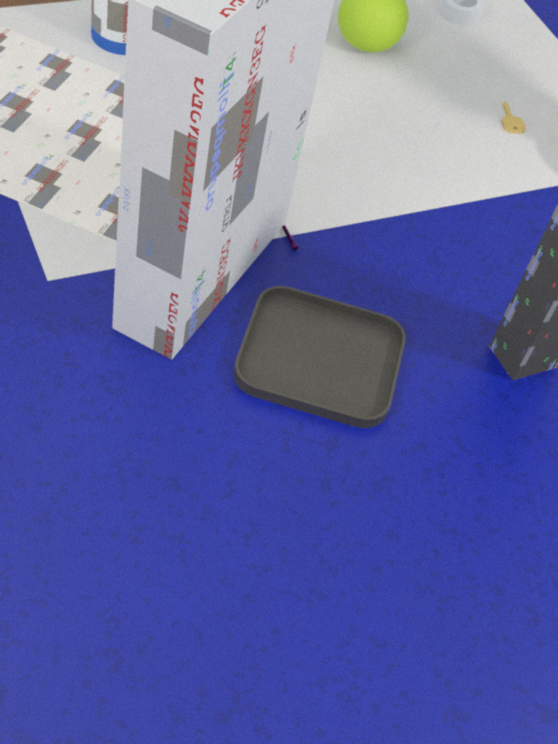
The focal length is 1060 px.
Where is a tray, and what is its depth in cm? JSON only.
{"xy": [320, 357], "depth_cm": 87.2}
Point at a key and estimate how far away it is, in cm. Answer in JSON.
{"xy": [512, 121], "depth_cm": 111.1}
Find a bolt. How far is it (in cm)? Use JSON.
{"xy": [290, 238], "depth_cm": 95.0}
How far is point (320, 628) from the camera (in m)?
0.72
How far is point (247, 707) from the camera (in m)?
0.68
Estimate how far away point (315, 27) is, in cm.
78.1
